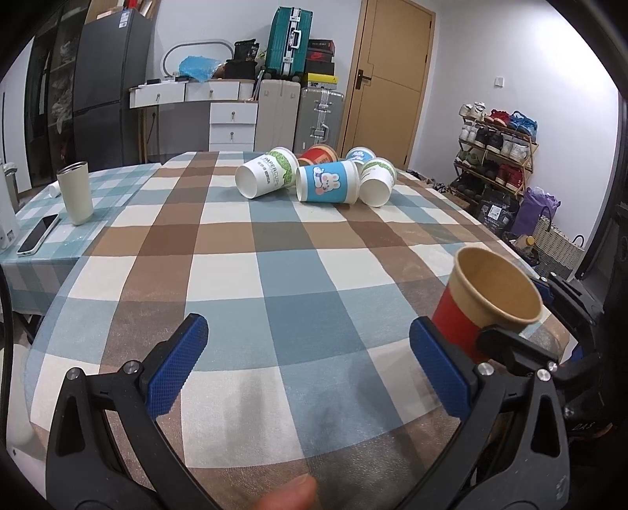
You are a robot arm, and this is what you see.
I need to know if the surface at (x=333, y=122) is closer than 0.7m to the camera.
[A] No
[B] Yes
A
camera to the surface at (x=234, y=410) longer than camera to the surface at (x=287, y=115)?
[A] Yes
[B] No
B
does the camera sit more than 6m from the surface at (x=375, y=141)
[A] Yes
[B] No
B
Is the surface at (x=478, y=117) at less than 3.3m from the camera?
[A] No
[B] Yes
B
